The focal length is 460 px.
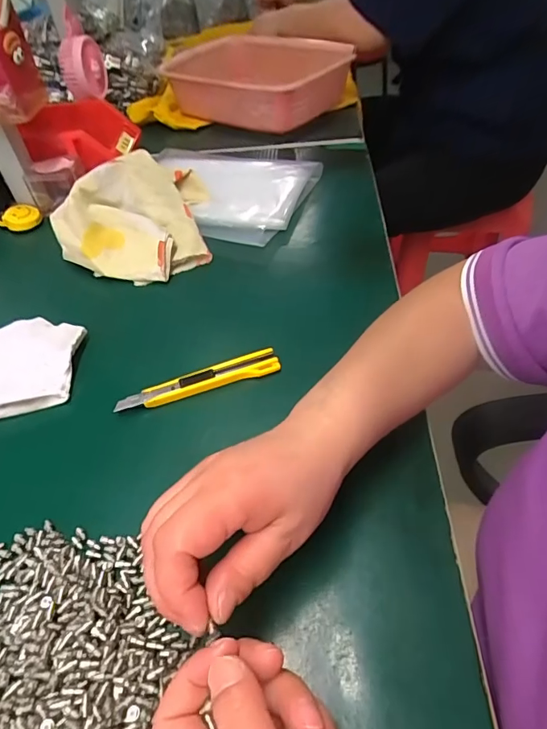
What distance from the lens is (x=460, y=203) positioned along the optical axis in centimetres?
103.5

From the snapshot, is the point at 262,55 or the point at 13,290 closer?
the point at 13,290

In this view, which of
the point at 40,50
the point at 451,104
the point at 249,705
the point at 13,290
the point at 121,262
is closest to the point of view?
the point at 249,705

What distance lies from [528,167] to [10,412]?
3.606ft

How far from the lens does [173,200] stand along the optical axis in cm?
53.1

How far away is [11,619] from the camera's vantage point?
26.9cm

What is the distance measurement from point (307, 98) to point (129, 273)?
41.0 cm

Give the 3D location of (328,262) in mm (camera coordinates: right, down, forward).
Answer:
(59, -109, 492)

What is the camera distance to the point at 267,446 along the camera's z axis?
0.250 m

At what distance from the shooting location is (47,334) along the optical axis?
0.417 metres

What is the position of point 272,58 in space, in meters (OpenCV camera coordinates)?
(-0.002, -0.556, 0.835)

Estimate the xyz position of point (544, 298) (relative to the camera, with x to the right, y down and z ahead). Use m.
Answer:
(0.173, -0.042, 0.292)

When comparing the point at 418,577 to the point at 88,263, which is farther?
the point at 88,263

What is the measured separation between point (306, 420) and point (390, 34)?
83.1 centimetres

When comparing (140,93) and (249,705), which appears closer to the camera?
(249,705)

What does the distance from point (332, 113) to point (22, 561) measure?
0.767m

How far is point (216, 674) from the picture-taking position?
0.617 feet

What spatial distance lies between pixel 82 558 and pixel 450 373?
27.2cm

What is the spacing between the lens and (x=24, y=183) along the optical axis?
1.919 feet

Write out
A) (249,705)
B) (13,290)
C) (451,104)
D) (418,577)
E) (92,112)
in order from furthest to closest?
(451,104) > (92,112) > (13,290) > (418,577) > (249,705)

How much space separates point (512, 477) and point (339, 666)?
0.157 m

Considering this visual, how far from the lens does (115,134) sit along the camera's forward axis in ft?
2.309

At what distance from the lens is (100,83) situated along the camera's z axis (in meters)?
0.701
